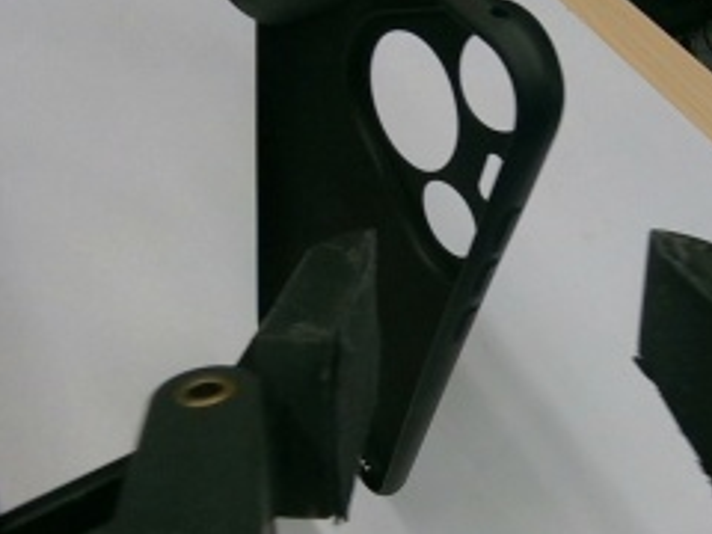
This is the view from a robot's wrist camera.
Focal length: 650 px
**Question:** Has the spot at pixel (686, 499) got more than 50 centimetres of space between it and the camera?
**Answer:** No.

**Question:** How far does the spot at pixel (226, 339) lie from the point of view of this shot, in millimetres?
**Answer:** It's roughly 288 millimetres from the lens.

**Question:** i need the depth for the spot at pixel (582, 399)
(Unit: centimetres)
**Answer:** It's 28.6 centimetres away.

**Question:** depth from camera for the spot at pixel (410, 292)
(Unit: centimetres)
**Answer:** Close to 14.6 centimetres.

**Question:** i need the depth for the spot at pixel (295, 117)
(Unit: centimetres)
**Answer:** Roughly 14.9 centimetres from the viewpoint.

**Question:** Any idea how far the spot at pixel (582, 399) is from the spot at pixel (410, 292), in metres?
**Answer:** About 0.176 metres apart.

